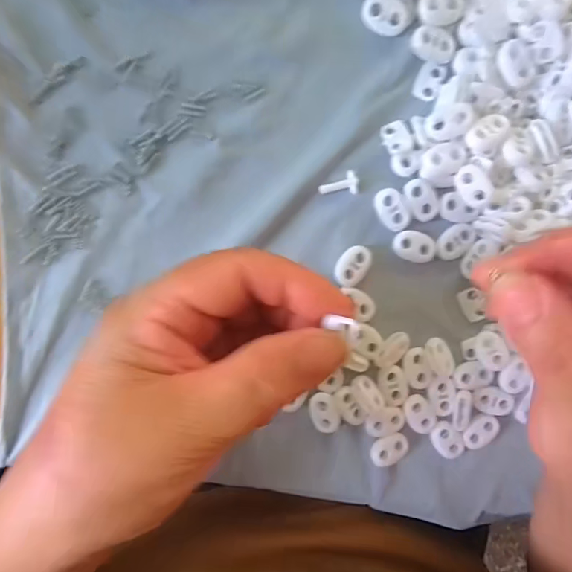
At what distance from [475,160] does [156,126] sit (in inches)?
6.15

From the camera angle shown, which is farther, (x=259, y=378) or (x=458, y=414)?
(x=458, y=414)

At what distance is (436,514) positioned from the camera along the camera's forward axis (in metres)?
0.229

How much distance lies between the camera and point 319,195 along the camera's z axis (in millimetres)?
219

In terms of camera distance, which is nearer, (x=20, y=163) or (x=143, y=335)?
(x=143, y=335)

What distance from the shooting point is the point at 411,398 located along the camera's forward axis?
222mm

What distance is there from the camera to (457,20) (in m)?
0.220

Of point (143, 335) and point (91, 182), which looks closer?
point (143, 335)

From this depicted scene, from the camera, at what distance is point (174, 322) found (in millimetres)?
131

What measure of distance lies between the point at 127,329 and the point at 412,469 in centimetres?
17.7

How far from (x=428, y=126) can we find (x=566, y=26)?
7.8 cm

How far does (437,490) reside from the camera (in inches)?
8.99

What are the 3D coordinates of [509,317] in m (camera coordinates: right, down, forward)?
(0.074, 0.011, 0.137)

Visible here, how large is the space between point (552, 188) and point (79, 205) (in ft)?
0.762

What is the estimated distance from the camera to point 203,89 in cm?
21.5

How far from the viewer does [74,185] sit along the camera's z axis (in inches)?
8.28

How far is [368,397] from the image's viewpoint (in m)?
0.214

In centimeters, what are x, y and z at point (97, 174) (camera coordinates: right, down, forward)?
(-9.0, -5.2, 21.2)

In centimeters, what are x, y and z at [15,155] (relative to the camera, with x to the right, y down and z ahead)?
(-12.7, -6.0, 20.9)

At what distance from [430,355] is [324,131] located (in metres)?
0.128

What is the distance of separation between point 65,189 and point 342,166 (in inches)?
5.30
